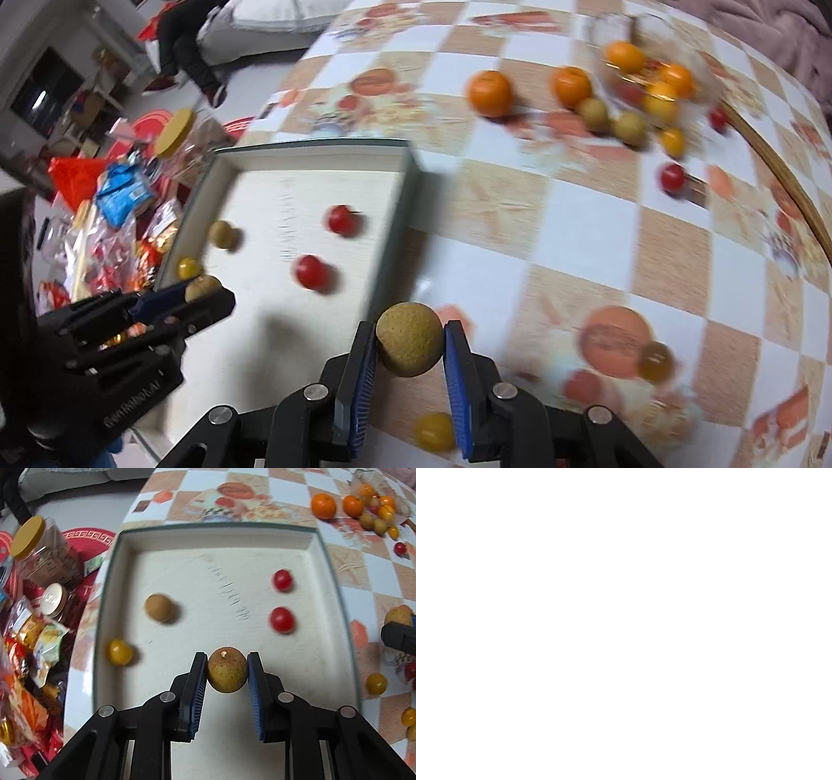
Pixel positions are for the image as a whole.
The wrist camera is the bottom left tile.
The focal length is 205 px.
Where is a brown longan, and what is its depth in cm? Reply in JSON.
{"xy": [227, 674], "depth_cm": 10.5}
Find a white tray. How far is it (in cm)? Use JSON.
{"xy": [212, 533], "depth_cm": 19.7}
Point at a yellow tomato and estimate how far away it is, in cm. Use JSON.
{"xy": [120, 652], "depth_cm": 14.7}
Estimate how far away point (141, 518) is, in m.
0.232
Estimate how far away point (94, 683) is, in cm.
12.4
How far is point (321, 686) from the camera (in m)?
0.162
